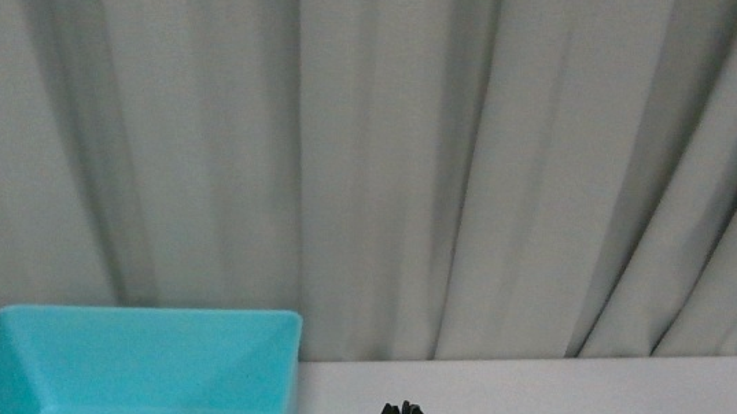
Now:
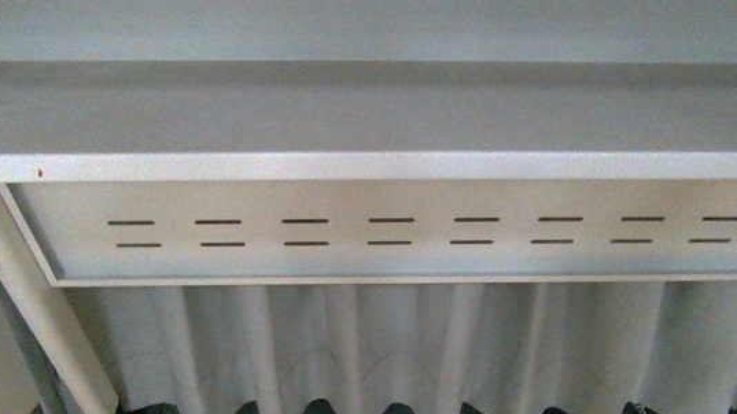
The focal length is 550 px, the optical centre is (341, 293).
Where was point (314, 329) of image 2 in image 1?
hidden
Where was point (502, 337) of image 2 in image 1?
hidden
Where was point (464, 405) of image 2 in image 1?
out of view
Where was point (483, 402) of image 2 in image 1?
out of view
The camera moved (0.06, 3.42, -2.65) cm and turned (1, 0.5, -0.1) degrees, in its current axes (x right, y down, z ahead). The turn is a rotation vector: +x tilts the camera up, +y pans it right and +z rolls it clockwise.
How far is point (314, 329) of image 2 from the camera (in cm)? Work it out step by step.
Same point in image 1: hidden, so can't triangulate
Estimated depth ≈ 76.1 cm
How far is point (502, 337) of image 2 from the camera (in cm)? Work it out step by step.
Same point in image 1: hidden, so can't triangulate
Estimated depth ≈ 76.6 cm
